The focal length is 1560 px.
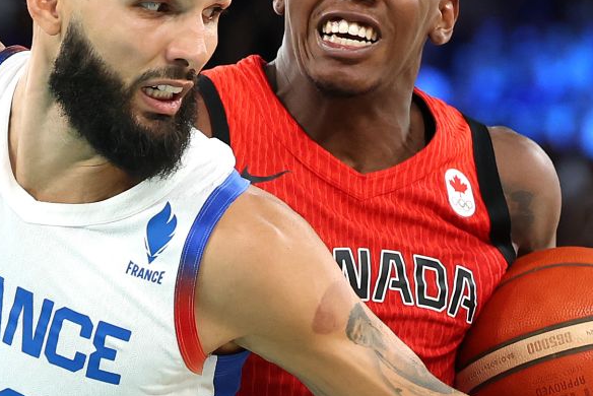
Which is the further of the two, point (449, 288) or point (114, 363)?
point (449, 288)

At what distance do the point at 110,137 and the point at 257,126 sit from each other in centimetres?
79

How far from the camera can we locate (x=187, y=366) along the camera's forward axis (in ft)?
9.63

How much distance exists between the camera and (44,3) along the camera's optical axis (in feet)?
9.97

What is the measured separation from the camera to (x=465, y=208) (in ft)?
12.2

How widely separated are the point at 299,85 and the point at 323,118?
0.35 feet

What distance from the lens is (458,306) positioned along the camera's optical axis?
11.8ft

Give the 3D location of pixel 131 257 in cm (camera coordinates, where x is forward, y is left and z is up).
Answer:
(291, 31, -11)

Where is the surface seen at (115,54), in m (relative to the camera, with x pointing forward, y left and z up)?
(2.90, 0.34, 0.27)

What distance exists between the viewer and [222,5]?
9.79ft

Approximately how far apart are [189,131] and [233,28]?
942cm

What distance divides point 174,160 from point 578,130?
31.5 ft

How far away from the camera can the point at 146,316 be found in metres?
2.89

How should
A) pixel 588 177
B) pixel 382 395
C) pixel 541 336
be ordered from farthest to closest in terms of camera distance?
1. pixel 588 177
2. pixel 541 336
3. pixel 382 395

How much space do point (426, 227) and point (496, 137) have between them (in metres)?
0.44

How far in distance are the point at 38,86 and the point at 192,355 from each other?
24.5 inches

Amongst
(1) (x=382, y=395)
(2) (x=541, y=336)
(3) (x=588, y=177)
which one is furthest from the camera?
(3) (x=588, y=177)

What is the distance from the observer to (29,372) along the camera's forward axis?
2.92 meters

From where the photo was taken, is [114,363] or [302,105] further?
[302,105]

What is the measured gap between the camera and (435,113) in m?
3.90

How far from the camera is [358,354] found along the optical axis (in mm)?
2850

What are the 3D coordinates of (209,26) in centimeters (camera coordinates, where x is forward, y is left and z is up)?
(293, 16, 32)
